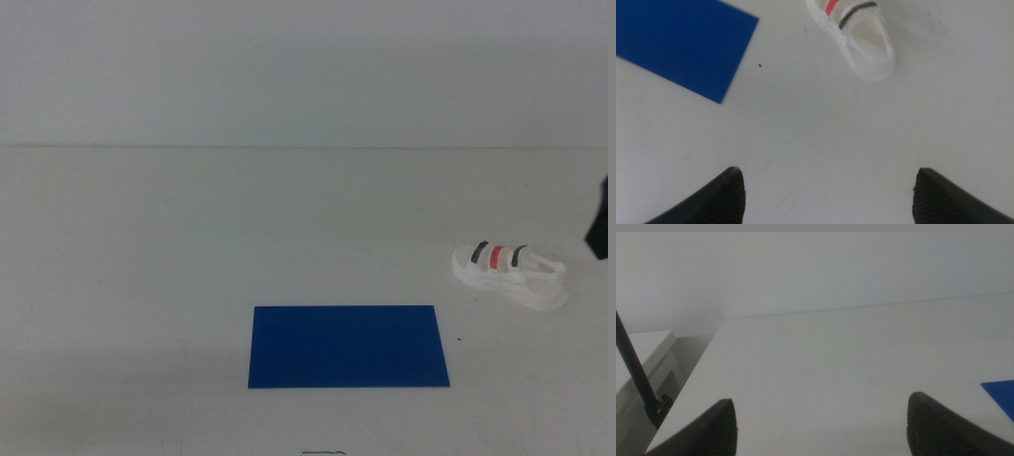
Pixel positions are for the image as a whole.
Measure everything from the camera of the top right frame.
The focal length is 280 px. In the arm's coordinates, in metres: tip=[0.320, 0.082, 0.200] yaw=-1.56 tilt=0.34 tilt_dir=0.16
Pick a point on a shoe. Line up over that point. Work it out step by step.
Shoe: at (855, 31)
Where the gripper would land: (830, 136)
Offset right in the image: about 0.026 m
Offset up in the image: about 0.116 m
Image right, in the arm's axes = (cos(yaw), sin(yaw)) = (cos(-1.56), sin(-1.56)) = (0.011, -1.000)
Image up, in the arm's axes = (-sin(yaw), cos(yaw)) = (1.000, 0.011)
Move = offset right * image right + offset up * image up = 0.026 * (0.011, -1.000) + 0.116 * (1.000, 0.011) = (0.116, -0.025) m
Goal = tip + move = (0.320, 0.082) + (0.116, -0.025) = (0.436, 0.057) m
Length of the move = sqrt(0.116^2 + (-0.025)^2) = 0.119 m
Lined up before the move (within 0.02 m)? 0.119 >= 0.02, so no
